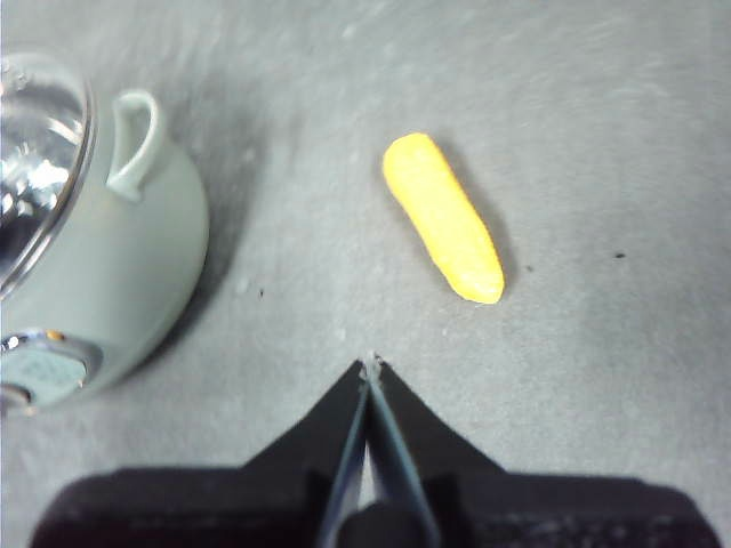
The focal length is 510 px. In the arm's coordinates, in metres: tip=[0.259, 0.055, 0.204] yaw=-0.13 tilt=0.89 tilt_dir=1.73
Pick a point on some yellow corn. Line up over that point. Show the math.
Yellow corn: at (423, 182)
Where the gripper would land: (481, 461)
Offset right in the picture ≈ -0.016 m
Offset up in the picture ≈ 0.168 m
Picture right, in the arm's axes = (cos(yaw), sin(yaw)) = (cos(-0.13), sin(-0.13)) = (0.992, -0.130)
Picture up, in the arm's axes = (-sin(yaw), cos(yaw)) = (0.130, 0.992)
Move = offset right × picture right + offset up × picture up = -0.016 × (0.992, -0.130) + 0.168 × (0.130, 0.992) = (0.006, 0.169) m
Goal = tip + move = (0.259, 0.055) + (0.006, 0.169) = (0.265, 0.224) m
Distance to move = √(0.006² + 0.169²) = 0.169 m
Lined up to begin with (within 0.02 m)? 0.169 ≥ 0.02, so no
